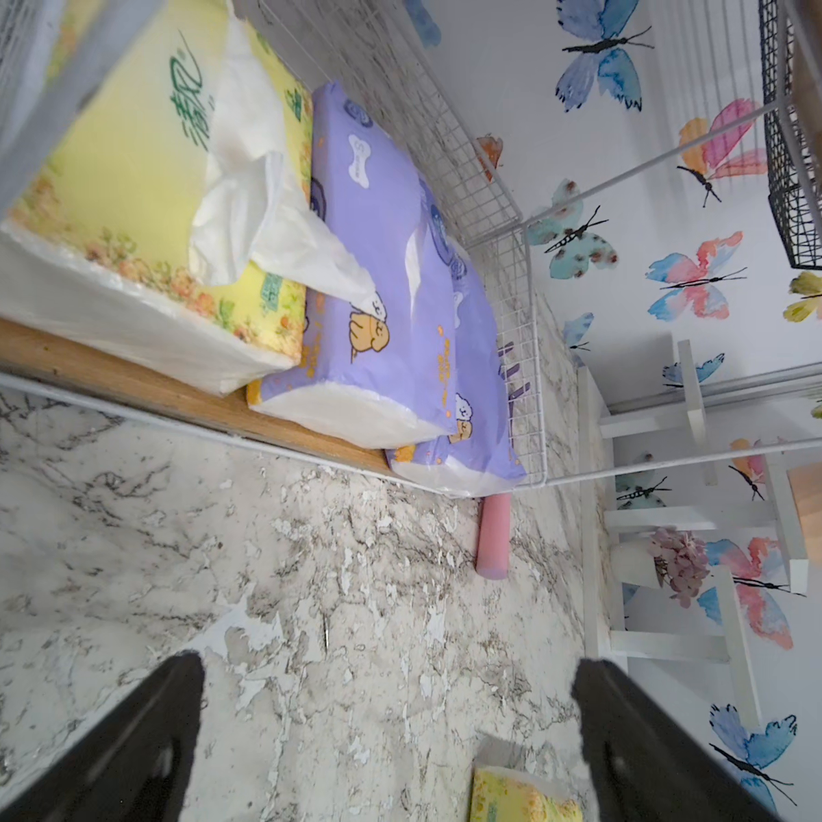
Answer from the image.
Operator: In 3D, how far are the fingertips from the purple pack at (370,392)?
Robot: 108 mm
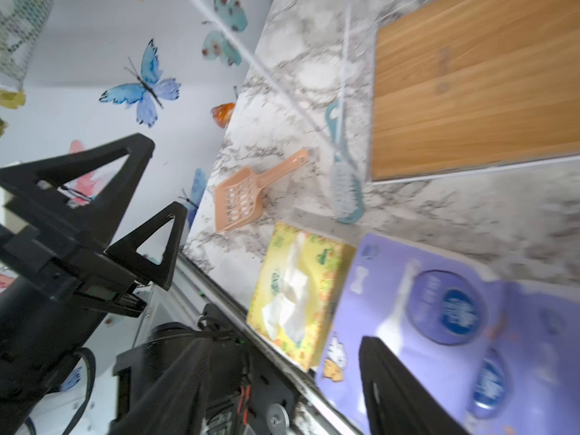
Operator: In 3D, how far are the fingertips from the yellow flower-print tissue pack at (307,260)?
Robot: 165 mm
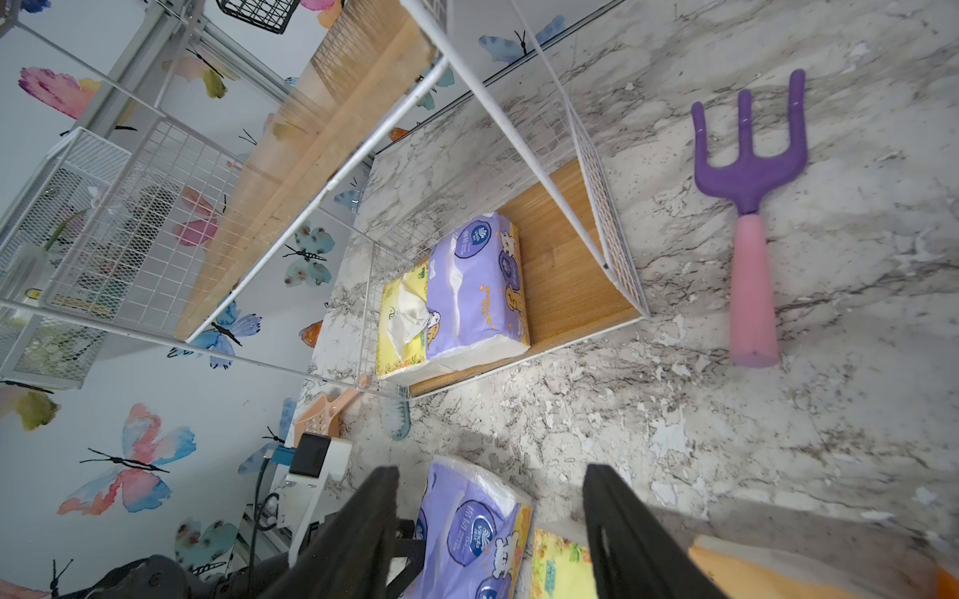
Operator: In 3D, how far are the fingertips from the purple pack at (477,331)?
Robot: 209 mm
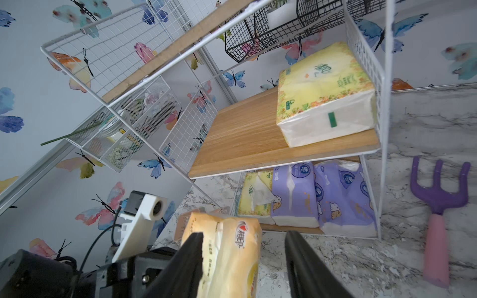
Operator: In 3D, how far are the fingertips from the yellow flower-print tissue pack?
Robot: 149 mm
